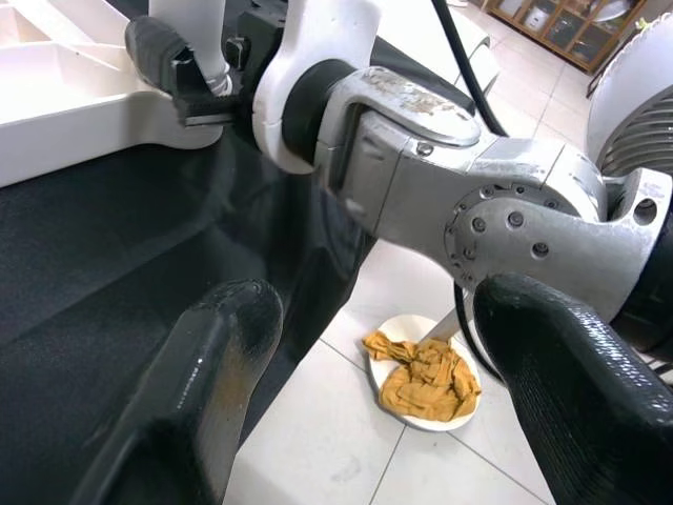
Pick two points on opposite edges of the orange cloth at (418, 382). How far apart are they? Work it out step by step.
Physical size ≈ 15.2 cm
Endpoints: (414, 415), (425, 341)
Size in the image = √((425 - 414)² + (415 - 341)²) = 75 px
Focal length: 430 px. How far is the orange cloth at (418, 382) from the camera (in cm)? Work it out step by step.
Distance from the camera = focal length · physical size / size in the image = 430 · 15.2 / 75 = 87.1 cm
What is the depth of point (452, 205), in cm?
14.6
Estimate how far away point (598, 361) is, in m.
0.063
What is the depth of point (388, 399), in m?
0.871
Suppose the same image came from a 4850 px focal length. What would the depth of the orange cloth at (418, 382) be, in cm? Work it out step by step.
Distance from the camera = focal length · physical size / size in the image = 4850 · 15.2 / 75 = 982.9 cm
